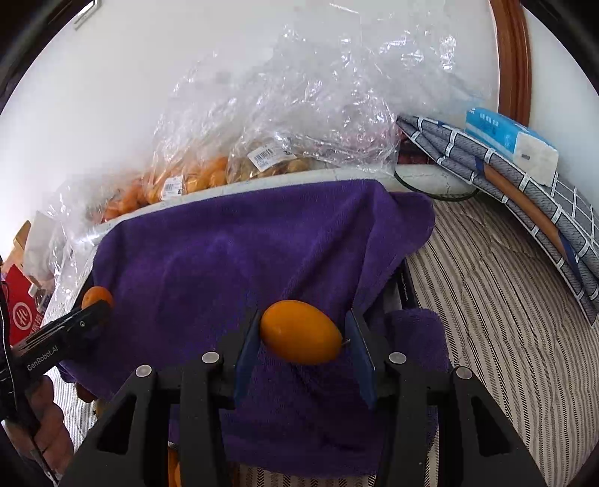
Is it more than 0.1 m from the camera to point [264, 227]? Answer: yes
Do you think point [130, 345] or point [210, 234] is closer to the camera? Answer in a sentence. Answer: The closer one is point [130, 345].
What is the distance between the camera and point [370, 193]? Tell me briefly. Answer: 0.185 m or so.
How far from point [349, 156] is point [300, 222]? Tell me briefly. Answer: About 0.086 m apart.
